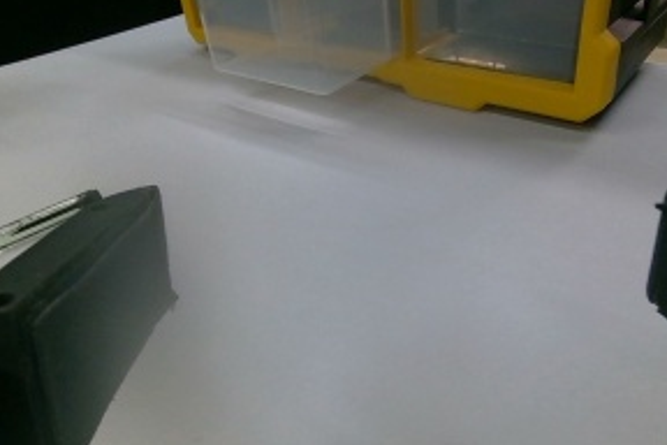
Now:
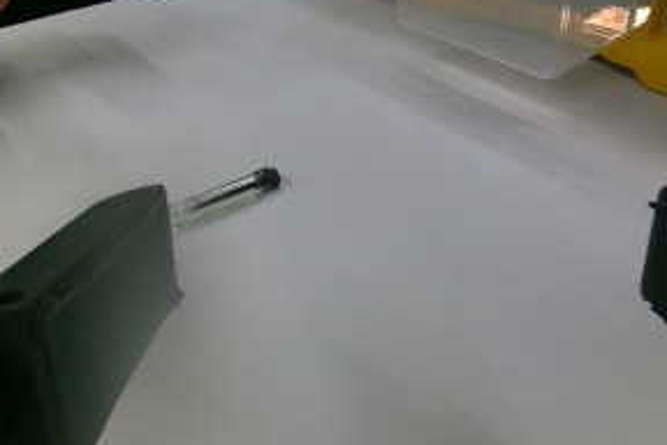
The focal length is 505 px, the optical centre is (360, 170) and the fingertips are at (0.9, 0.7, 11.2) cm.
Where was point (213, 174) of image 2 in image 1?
[39, 205]
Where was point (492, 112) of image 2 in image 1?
[292, 129]
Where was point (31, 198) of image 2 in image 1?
out of view
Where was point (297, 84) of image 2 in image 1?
[125, 129]
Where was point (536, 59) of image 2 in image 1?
[316, 82]
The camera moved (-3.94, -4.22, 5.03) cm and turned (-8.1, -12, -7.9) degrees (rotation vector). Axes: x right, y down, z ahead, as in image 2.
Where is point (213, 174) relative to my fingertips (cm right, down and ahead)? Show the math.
Match in image 1: (39, 205)
Lens distortion: small
Without the rotation = (39, 205) rotated by (8.1, 12, 7.9) degrees = (173, 100)
Shift in y = 100 - 174 = -74 px
Pixels from centre = 100 - 170 = -70 px
Depth = (focal length * move down - pixels from centre * move ahead) / shift = (505 * (-4.22) - (-70) * 5.03) / (-74) = (-2131.1 - (-352.1)) / (-74) = -1779 / (-74) = 24.0 cm
Right of the camera = (x - centre x) * depth / focal length = (213 - 360) * 24.0 / 505 = -7.0 cm
Down from the camera = (y - centre y) * depth / focal length = (174 - 170) * 24.0 / 505 = 0.2 cm
Offset = (right, down, depth) - fingertips = (-7.0, 0.2, 24.0) - (0.9, 0.7, 11.2) = (-7.9, -0.5, 12.8) cm
Between the fingers? no
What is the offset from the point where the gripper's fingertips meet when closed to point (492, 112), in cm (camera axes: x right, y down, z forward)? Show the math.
Match in image 1: (292, 129)
Lens distortion: small
Without the rotation = (292, 129) rotated by (8.1, 12, 7.9) degrees = (409, 54)
Shift in x = 409 - 492 = -83 px
Pixels from centre = 409 - 360 = 49 px
Depth = (focal length * move right - pixels from centre * move ahead) / shift = (505 * (-3.94) - 49 * 5.03) / (-83) = (-1989.7 - 246.47) / (-83) = -2236.17 / (-83) = 26.9 cm
Right of the camera = (x - centre x) * depth / focal length = (492 - 360) * 26.9 / 505 = 7.0 cm
Down from the camera = (y - centre y) * depth / focal length = (112 - 170) * 26.9 / 505 = -3.1 cm
Offset = (right, down, depth) - fingertips = (7.0, -3.1, 26.9) - (0.9, 0.7, 11.2) = (6.1, -3.8, 15.7) cm
Between the fingers? no
